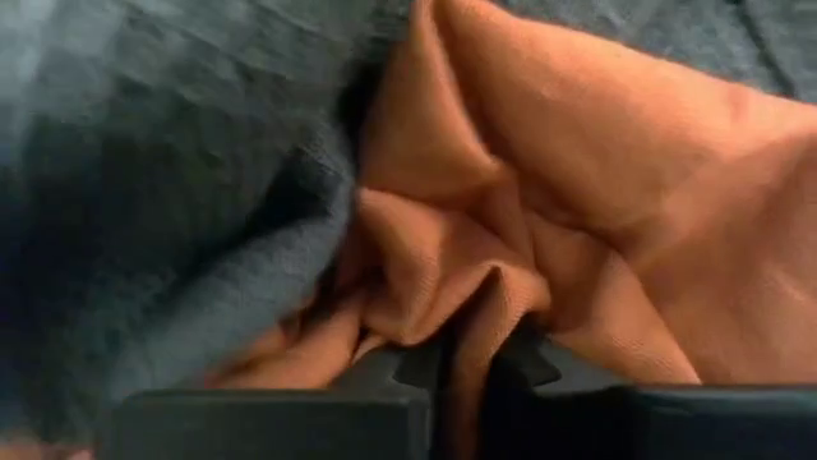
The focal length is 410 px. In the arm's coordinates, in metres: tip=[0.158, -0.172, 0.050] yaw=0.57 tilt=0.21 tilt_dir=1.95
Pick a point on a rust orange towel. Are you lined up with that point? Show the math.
Rust orange towel: at (536, 192)
Where the gripper would land: (453, 302)
Error right in the picture ~ 0.016 m
Error up in the picture ~ 0.030 m
Picture right, in the arm's axes = (cos(yaw), sin(yaw)) = (cos(0.57), sin(0.57)) = (0.842, 0.540)
Picture up, in the arm's axes = (-sin(yaw), cos(yaw)) = (-0.540, 0.842)
Move = error right * picture right + error up * picture up = 0.016 * (0.842, 0.540) + 0.030 * (-0.540, 0.842) = (-0.003, 0.034) m
Goal = tip + move = (0.158, -0.172) + (-0.003, 0.034) = (0.155, -0.138) m
Length of the move = sqrt((-0.003)**2 + 0.034**2) = 0.034 m
Lined up (within 0.02 m)? 0.034 >= 0.02, so no
